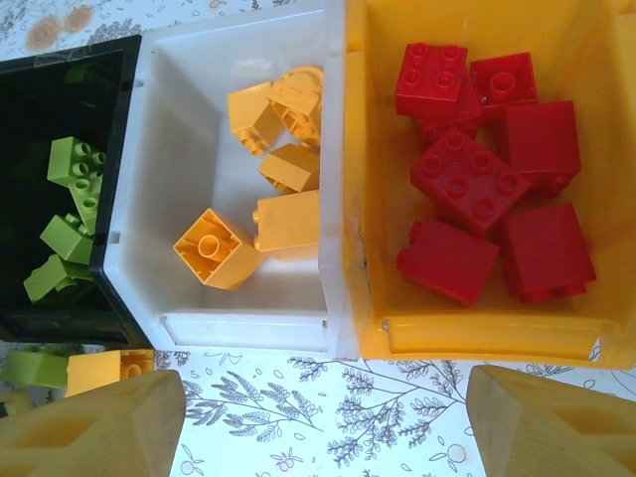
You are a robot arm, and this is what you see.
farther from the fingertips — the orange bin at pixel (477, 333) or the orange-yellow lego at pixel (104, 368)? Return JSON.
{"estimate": "orange-yellow lego"}
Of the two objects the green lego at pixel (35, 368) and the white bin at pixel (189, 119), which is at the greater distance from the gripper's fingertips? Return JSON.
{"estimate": "green lego"}
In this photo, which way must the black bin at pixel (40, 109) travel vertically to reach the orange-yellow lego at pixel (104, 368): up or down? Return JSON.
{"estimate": "down"}
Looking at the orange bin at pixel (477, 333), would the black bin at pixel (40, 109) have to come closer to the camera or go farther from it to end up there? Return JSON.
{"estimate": "closer"}
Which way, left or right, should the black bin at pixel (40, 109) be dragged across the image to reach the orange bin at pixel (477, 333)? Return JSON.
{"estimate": "right"}
